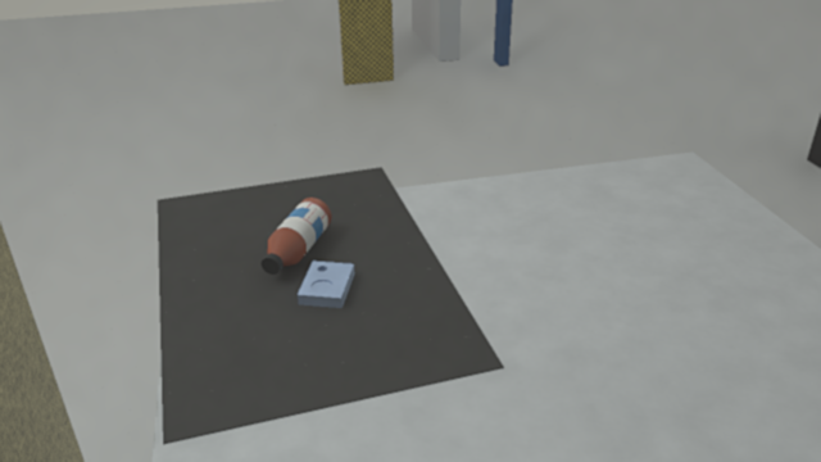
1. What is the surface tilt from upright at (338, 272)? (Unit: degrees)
about 90 deg
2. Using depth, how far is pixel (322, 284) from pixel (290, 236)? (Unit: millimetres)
about 95 millimeters
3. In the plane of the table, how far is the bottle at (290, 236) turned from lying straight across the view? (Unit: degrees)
about 72 deg
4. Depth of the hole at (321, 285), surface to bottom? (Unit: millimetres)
about 3 millimeters
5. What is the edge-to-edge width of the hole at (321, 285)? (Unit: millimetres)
about 32 millimeters
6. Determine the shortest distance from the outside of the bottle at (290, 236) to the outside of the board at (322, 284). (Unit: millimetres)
about 20 millimeters
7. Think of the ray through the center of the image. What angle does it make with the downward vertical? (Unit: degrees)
about 59 deg
